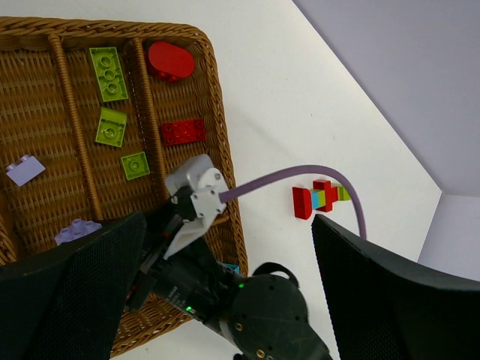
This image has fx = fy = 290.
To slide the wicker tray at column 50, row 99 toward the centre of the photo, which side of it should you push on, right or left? left
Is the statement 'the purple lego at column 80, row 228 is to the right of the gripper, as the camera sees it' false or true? false
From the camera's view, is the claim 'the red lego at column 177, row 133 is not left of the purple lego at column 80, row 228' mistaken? no
